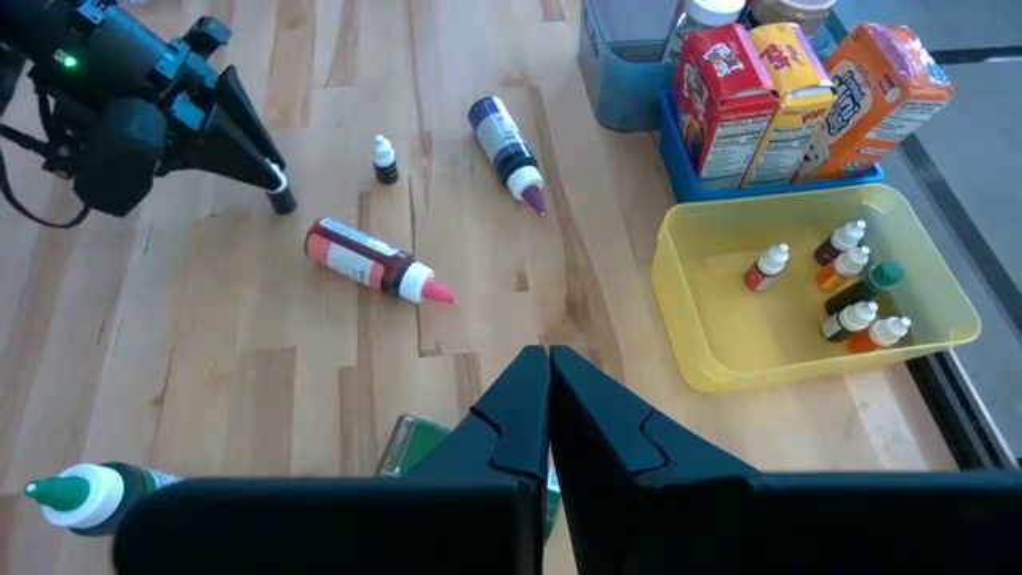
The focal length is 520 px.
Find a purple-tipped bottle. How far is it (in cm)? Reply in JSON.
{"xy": [499, 134], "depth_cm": 43.2}
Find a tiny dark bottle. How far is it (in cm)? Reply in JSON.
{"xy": [385, 158], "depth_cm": 41.9}
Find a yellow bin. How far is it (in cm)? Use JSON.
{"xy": [746, 341], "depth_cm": 38.7}
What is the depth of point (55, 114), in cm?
29.1
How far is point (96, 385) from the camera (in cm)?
35.5
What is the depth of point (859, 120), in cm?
36.2
